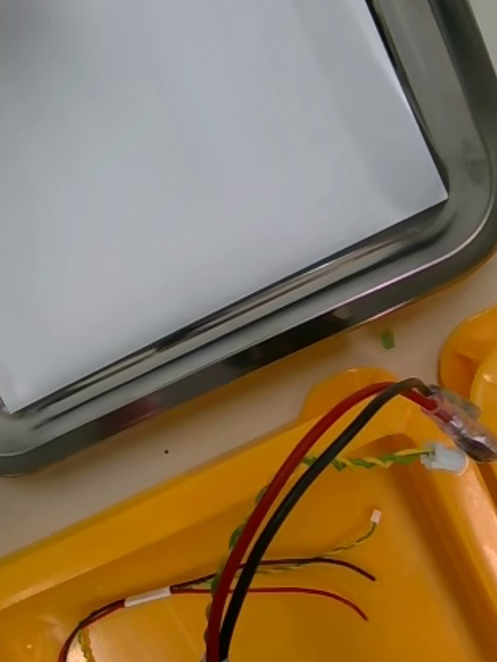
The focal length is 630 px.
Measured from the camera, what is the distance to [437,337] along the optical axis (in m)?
0.273

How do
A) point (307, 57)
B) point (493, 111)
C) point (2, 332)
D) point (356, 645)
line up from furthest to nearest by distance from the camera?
point (356, 645) → point (2, 332) → point (307, 57) → point (493, 111)

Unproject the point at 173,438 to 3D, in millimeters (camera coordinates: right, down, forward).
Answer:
(-34, 50, 285)

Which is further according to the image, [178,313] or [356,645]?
[356,645]

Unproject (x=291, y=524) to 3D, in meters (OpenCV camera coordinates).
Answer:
(0.020, 0.090, 0.285)

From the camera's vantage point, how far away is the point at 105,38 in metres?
0.252

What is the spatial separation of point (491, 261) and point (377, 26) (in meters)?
0.102

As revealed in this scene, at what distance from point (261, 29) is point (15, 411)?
0.190m

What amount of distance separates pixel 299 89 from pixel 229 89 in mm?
27

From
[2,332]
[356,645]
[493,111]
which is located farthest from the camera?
[356,645]

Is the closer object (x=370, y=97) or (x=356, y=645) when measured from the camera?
(x=370, y=97)

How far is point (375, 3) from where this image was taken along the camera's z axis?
246mm

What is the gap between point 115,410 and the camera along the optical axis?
0.820 feet

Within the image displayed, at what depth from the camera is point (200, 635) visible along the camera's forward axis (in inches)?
11.74

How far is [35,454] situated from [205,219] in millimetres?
120

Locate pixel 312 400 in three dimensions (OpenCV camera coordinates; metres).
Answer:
(0.028, 0.031, 0.275)

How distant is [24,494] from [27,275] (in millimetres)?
106

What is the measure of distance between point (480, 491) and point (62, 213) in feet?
0.651

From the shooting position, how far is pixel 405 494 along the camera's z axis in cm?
28.1

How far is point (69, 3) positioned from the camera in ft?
0.821

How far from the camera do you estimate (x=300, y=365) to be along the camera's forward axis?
277 millimetres

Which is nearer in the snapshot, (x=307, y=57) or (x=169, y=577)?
(x=307, y=57)

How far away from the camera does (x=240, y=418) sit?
28.2 centimetres
